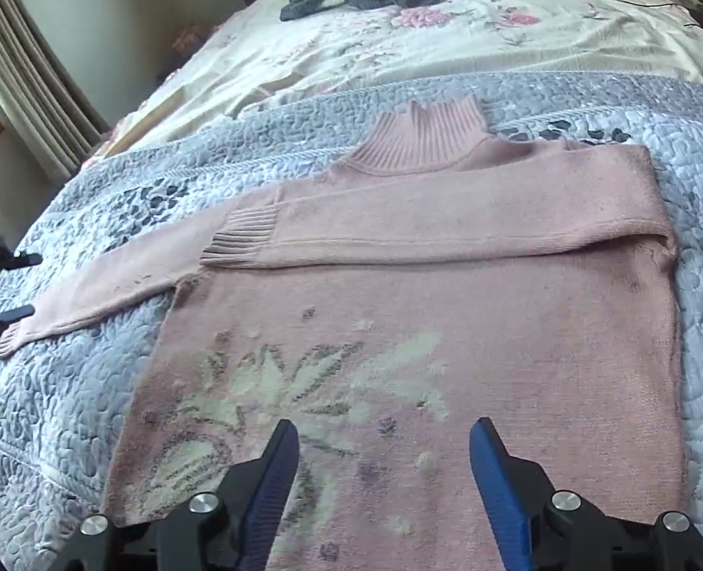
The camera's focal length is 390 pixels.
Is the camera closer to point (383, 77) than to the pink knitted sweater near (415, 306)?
No
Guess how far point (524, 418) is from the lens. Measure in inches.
8.1
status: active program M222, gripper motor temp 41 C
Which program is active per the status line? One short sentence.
The active program is M222.
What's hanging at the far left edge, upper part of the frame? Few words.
A beige-grey curtain
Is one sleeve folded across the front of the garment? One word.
Yes
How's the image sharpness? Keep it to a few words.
Slightly soft, a bit grainy
